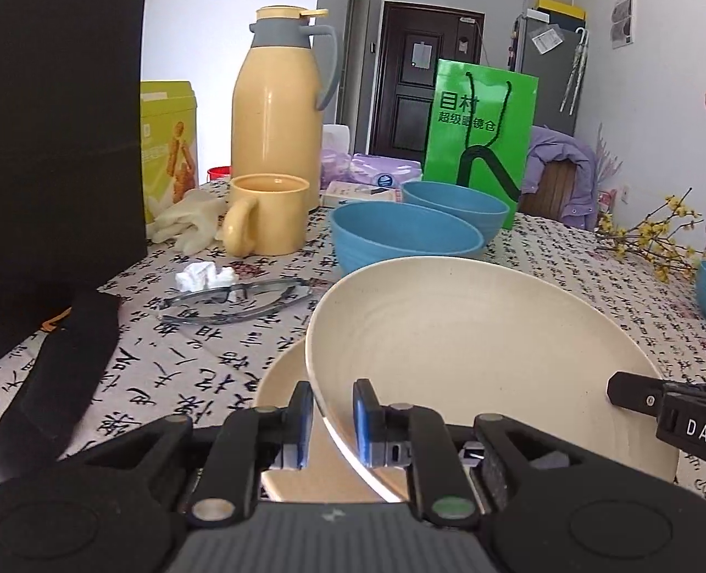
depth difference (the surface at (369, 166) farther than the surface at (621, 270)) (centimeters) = 14.3
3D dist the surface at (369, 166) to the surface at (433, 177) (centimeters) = 12.1
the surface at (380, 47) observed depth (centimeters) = 435.9
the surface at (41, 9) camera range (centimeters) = 19.3
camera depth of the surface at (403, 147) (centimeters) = 485.5
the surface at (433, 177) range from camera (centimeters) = 68.3
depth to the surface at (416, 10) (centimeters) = 407.4
